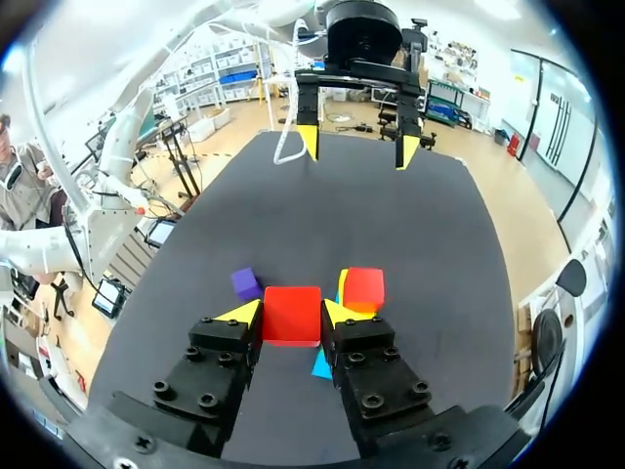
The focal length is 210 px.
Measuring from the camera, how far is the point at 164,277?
0.984 feet

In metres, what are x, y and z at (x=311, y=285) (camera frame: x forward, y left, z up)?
(0.280, -0.016, -0.081)

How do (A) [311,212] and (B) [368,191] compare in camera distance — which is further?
(B) [368,191]

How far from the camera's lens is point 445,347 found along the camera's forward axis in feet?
0.625

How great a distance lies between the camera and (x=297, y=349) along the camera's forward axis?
0.729 feet

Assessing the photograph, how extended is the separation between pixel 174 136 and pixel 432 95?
4043 mm

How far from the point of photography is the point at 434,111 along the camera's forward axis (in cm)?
269.7

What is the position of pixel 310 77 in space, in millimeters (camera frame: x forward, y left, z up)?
(172, -11, 155)

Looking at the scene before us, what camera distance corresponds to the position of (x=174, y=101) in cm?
97.0

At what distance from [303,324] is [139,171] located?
10.804ft

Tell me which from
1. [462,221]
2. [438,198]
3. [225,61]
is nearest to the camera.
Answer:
[462,221]

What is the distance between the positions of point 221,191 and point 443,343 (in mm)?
502

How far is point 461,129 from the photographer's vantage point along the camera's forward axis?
8.364ft

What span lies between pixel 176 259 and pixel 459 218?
0.559 metres

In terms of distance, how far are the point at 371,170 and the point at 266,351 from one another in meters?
0.419

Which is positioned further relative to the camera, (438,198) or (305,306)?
(438,198)

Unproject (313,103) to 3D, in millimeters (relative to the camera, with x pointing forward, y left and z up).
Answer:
(181, -15, 125)

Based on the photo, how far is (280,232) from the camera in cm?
34.8

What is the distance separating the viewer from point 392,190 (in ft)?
1.309

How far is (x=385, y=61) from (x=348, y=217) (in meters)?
0.261

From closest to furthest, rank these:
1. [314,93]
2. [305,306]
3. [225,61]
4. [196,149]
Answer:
[305,306], [314,93], [196,149], [225,61]

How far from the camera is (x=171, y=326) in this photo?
241mm

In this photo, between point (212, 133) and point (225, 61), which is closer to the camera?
point (212, 133)
